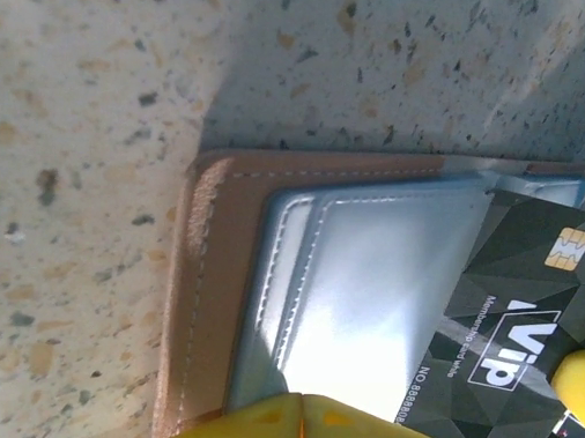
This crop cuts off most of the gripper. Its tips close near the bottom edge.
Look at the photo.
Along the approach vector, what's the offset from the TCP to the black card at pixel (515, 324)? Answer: 0.036 metres.
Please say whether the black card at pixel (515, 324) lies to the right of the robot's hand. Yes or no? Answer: Yes.
